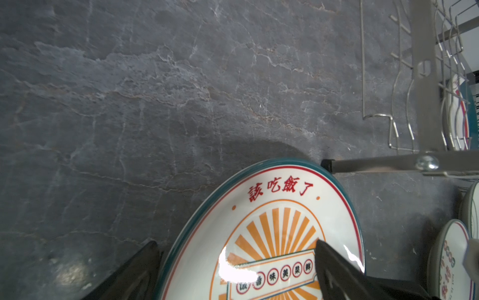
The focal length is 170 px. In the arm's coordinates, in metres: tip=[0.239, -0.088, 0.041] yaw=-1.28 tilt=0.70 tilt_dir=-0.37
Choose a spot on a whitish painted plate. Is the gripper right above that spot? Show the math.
Whitish painted plate: pixel (242, 253)
Spot straight below the gripper: (222, 235)
Error right in the image ≈ 0.018 m
Error up in the image ≈ -0.017 m
Image right, in the arm's axes = (cos(yaw), sin(yaw)) = (cos(-1.28), sin(-1.28)) = (0.287, -0.958)
Image up, in the arm's axes = (-sin(yaw), cos(yaw)) = (0.958, 0.287)
Move = error right × image right + error up × image up = 0.018 × (0.287, -0.958) + (-0.017) × (0.958, 0.287) = (-0.011, -0.022) m
Target = tip + move = (0.239, -0.088) + (-0.011, -0.022) = (0.228, -0.110) m
Distance to move = √((-0.011)² + (-0.022)²) = 0.025 m
Lined up (within 0.02 m)? 0.025 ≥ 0.02, so no
